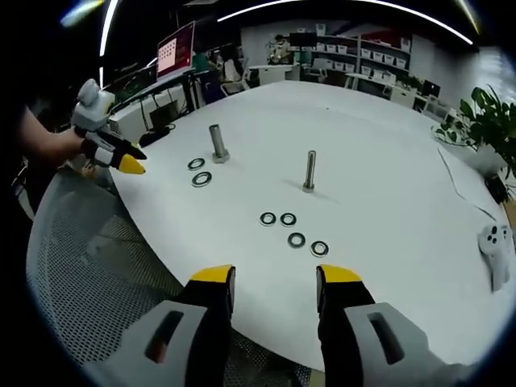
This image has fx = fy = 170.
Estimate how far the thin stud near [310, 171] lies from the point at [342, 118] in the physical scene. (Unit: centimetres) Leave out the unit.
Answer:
33.4
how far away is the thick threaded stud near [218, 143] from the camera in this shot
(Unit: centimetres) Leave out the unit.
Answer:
28.0
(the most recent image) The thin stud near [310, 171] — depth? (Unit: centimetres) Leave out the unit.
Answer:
21.2
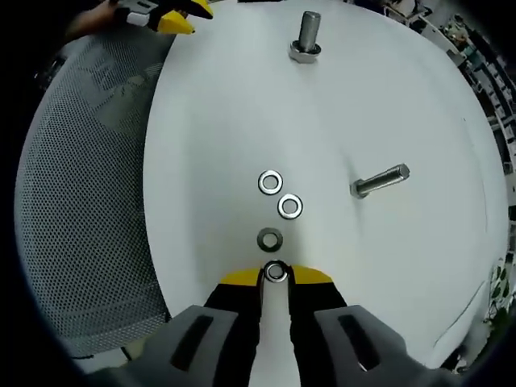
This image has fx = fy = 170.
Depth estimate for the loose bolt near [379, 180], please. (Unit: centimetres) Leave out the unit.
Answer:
9.7
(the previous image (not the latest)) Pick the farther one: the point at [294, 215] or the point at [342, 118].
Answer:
point at [342, 118]
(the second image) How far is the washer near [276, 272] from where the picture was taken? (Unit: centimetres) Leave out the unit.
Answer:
12.3
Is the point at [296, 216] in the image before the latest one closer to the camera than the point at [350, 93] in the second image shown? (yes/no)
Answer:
no
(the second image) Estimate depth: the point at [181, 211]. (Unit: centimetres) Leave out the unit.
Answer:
13.2
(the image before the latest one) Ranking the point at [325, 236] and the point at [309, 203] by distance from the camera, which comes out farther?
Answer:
point at [309, 203]
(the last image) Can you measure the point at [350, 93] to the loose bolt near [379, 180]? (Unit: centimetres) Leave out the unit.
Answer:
11.8
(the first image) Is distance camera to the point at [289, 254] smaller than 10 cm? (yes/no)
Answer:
no
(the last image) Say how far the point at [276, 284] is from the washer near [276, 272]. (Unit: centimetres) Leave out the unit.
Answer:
1.1
